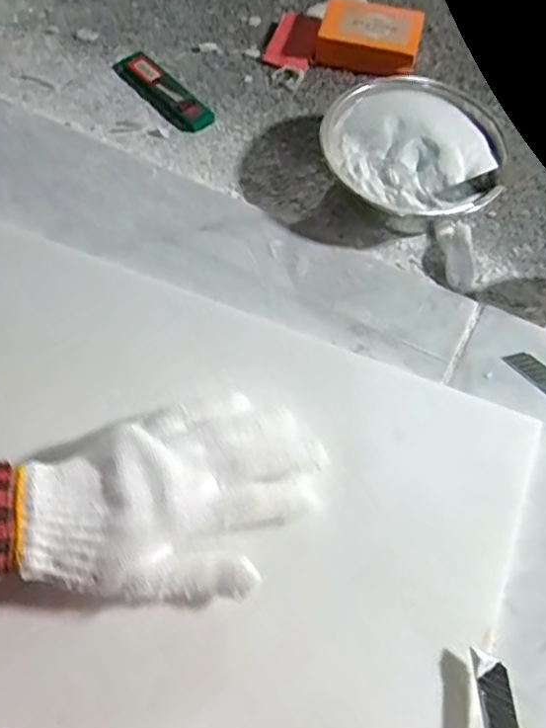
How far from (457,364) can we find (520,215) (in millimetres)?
164

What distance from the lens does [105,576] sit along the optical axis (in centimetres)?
32.3

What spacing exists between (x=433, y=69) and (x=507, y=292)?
10.08 inches

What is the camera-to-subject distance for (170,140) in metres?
0.540

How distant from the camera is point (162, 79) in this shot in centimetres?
56.7

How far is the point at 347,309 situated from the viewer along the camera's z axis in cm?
46.1

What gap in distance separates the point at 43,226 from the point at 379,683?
39.7cm

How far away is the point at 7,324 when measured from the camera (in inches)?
19.37

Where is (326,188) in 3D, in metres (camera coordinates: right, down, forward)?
(0.045, -0.149, 0.524)

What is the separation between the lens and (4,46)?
58.0 centimetres

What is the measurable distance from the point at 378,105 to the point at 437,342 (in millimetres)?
200

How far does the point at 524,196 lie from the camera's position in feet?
1.747

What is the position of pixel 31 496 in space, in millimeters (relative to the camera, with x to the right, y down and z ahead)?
(-126, 69, 320)

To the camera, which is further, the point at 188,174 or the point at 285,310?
the point at 188,174

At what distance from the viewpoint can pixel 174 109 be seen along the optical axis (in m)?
0.549

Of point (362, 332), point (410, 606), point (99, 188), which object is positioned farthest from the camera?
point (99, 188)

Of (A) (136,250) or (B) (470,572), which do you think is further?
(A) (136,250)

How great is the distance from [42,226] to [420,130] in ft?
0.995

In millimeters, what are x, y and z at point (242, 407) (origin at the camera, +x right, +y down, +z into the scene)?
(-19, 27, 385)

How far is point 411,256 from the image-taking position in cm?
49.6

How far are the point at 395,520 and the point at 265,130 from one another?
14.08 inches

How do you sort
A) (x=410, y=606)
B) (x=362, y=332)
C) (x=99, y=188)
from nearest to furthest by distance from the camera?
1. (x=410, y=606)
2. (x=362, y=332)
3. (x=99, y=188)

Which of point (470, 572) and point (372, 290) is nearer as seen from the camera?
point (470, 572)
